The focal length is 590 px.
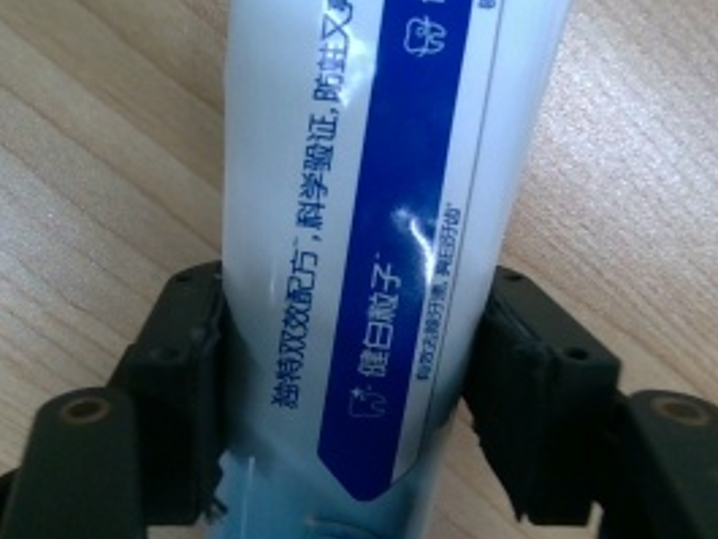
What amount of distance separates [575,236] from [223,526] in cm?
7.5

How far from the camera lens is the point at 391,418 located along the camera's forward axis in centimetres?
7.1

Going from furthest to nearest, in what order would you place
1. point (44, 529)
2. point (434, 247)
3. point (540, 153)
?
1. point (540, 153)
2. point (434, 247)
3. point (44, 529)

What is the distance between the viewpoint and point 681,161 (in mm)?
105

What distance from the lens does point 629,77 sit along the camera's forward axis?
101 millimetres

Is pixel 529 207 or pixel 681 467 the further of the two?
pixel 529 207

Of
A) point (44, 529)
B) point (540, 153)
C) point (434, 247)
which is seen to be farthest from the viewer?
point (540, 153)

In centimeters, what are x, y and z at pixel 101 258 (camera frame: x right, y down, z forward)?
(-4.8, -0.2, 10.5)

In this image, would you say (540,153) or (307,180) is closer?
(307,180)

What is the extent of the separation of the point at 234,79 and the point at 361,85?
0.015 m

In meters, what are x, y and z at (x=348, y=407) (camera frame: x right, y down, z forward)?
(-0.001, 0.016, 0.071)

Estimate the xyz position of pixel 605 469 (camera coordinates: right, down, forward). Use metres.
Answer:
(0.029, 0.024, 0.073)

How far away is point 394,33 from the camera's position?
0.063 metres

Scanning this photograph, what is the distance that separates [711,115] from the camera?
103 mm

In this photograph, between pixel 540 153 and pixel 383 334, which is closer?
pixel 383 334

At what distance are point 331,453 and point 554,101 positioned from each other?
6.8 centimetres

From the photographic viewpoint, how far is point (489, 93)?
0.066 metres

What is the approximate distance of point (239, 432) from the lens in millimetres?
74

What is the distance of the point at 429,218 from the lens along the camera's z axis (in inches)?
2.66

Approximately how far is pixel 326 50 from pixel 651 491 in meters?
0.056

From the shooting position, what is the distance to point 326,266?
0.068m

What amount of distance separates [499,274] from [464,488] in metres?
0.047

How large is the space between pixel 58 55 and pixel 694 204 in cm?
11.2
